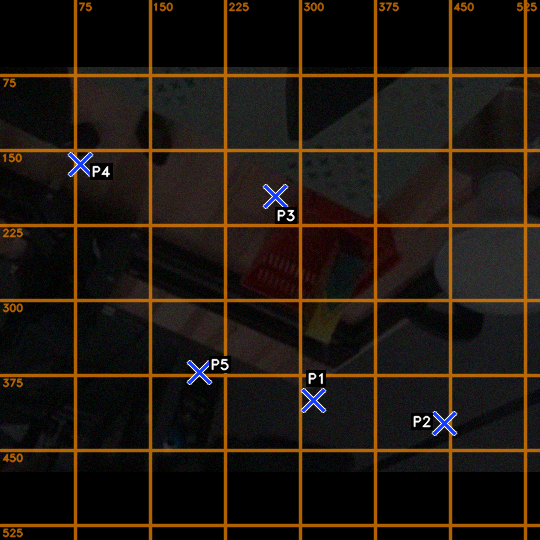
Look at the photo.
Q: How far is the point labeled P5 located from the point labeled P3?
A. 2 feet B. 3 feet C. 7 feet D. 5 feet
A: C. 7 feet
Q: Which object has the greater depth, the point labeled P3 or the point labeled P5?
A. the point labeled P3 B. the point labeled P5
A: B. the point labeled P5
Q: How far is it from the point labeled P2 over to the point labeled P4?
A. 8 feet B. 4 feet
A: A. 8 feet
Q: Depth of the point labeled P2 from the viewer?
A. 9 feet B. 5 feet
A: A. 9 feet
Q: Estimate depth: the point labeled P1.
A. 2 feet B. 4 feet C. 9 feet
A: C. 9 feet
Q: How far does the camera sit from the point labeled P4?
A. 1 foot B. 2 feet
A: B. 2 feet
